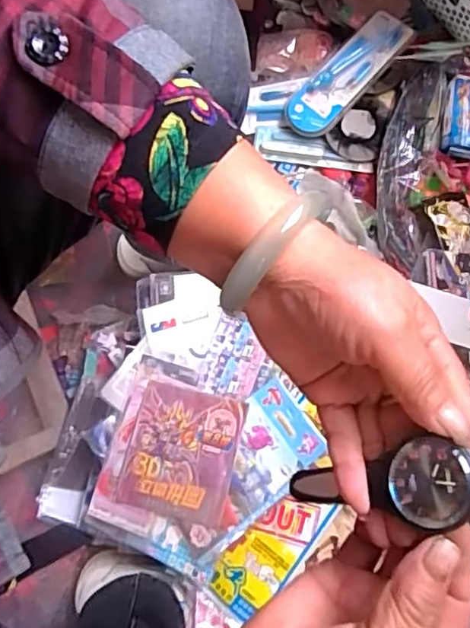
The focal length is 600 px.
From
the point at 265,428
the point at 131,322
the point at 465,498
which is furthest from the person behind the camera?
the point at 131,322

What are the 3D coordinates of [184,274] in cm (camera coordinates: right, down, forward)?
(-5.6, -5.1, 69.7)

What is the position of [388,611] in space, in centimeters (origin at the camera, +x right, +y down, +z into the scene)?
(6.1, 11.3, 25.1)

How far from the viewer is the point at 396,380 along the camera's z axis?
0.826 feet

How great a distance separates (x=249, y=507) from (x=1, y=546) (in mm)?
280

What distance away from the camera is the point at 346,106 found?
2.438 feet

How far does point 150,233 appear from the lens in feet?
0.957

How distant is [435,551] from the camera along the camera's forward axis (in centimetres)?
25.2

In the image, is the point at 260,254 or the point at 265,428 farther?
the point at 265,428

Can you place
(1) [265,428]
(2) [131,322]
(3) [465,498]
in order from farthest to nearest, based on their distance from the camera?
1. (2) [131,322]
2. (1) [265,428]
3. (3) [465,498]

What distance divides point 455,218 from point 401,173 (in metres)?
0.090

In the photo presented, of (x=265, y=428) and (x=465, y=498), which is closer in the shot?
(x=465, y=498)

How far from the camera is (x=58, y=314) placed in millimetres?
787

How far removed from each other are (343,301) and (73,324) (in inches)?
23.78

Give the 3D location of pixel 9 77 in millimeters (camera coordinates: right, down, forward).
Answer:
(-103, -111, 271)

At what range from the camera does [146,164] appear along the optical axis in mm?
269

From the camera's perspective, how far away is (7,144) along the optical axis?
0.295 m

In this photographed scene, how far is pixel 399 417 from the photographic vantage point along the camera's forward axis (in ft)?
0.932

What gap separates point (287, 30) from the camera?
0.773 m

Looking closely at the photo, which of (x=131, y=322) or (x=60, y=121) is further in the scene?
(x=131, y=322)

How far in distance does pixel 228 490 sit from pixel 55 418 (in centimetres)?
23.0

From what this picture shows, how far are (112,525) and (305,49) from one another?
24.60 inches

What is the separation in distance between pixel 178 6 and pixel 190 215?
140mm
